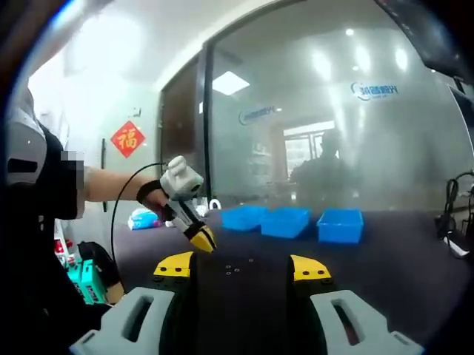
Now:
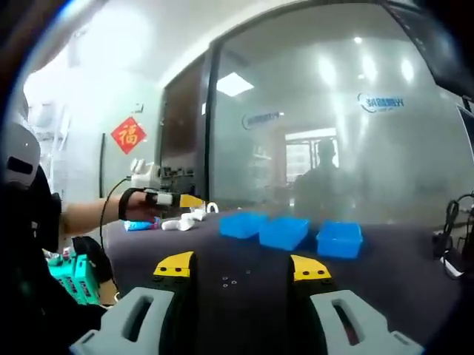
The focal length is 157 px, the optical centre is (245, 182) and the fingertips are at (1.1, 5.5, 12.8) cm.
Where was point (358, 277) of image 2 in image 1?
[360, 266]
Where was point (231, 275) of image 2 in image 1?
[233, 264]
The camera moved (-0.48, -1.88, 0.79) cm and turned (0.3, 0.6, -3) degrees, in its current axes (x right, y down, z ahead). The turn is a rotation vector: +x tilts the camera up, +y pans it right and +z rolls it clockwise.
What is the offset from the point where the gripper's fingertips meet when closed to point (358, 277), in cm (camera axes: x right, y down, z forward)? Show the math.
Same point in image 1: (360, 266)
Lens distortion: too large to triangulate
Estimated depth ≈ 20.2 cm
Right of the camera ≈ 22.1 cm
Down from the camera ≈ 18.7 cm
Offset = (right, down, depth) - fingertips = (22.1, 18.7, 20.2) - (1.1, 5.5, 12.8) = (21.0, 13.2, 7.4) cm
Would closing now pinch that exact spot? no
